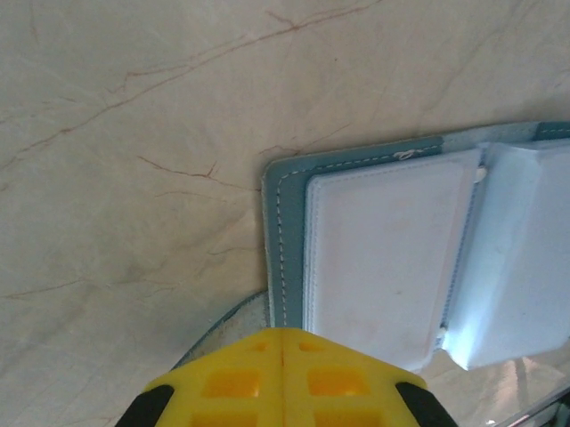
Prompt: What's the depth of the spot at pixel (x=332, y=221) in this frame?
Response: 9.5 centimeters

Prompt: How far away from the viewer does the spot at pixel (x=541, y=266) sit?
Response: 12.8 centimeters

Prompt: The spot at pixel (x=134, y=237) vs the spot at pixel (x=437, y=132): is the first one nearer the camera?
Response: yes

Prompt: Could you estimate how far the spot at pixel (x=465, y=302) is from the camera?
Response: 13.8 centimeters

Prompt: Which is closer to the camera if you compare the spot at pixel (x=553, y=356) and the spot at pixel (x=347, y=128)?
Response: the spot at pixel (x=347, y=128)

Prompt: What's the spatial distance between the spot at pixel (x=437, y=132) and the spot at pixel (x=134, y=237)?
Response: 9.1 centimeters

